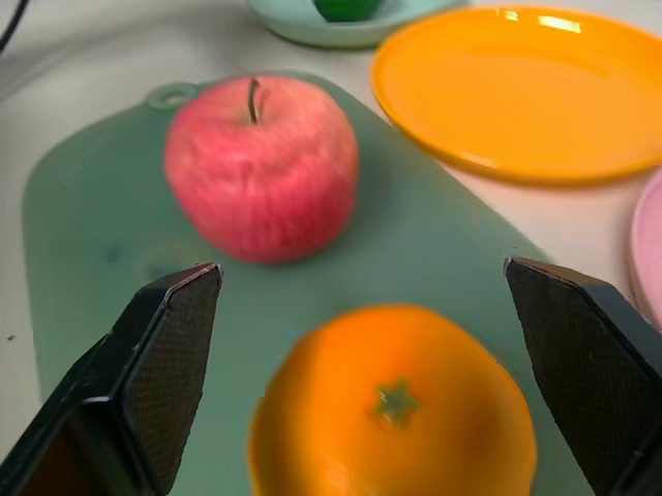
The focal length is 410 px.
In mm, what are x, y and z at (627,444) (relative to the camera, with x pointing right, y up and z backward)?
(45, -30, -61)

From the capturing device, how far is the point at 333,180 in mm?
152

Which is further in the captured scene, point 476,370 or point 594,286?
point 476,370

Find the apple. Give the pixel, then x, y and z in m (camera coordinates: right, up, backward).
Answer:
(262, 171), at (-0.022, 0.026, -0.142)

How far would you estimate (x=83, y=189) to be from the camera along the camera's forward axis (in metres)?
0.229

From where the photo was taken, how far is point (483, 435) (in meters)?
0.092

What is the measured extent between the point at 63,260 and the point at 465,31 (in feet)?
1.047

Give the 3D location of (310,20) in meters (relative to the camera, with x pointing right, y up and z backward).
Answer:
(-0.013, 0.200, -0.355)

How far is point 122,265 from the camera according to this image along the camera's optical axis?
19.2 centimetres

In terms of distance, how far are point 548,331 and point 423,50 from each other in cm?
27.9

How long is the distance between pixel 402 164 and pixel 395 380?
0.500 feet

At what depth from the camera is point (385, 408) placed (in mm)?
95

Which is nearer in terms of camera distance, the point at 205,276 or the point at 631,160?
the point at 205,276

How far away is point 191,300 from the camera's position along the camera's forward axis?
80 millimetres

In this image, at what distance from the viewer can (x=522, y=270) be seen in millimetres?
93

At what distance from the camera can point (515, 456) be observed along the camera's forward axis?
0.092 m

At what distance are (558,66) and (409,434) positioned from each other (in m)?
0.291
